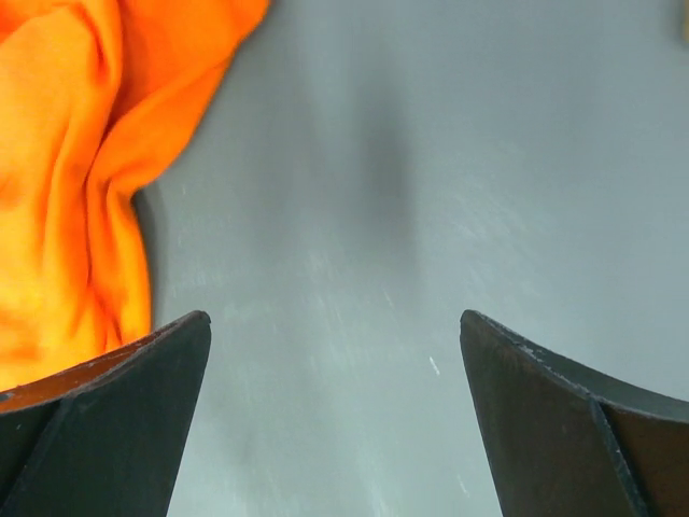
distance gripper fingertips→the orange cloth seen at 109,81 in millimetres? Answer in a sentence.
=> The orange cloth seen at 109,81 sits 147 mm from the gripper's fingertips.
